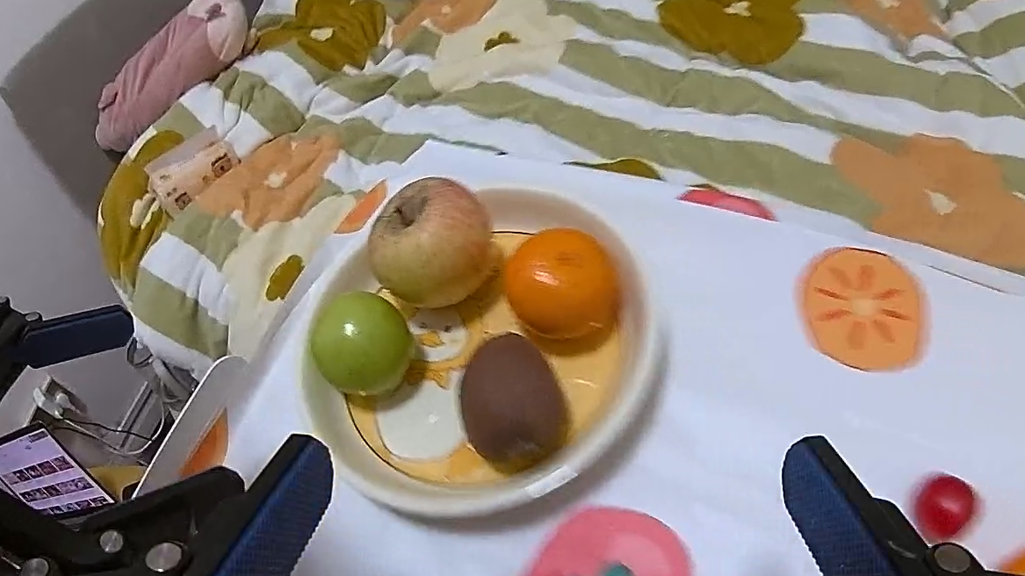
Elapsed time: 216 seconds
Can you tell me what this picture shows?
A robot gripper's two jaws reach over a white fruit-print surface holding a round dish of fruit-like items, with a flowery striped bedspread behind it.
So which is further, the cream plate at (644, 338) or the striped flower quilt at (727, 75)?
It's the striped flower quilt.
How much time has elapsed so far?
216 seconds have elapsed.
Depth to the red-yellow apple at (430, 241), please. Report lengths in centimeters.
Roughly 27 centimeters from the viewpoint.
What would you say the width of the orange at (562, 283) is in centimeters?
I'd estimate 6 centimeters.
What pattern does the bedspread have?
Green and white stripes with large flowers
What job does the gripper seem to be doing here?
It seems to be picking up or sorting fruit into or out of the dish.
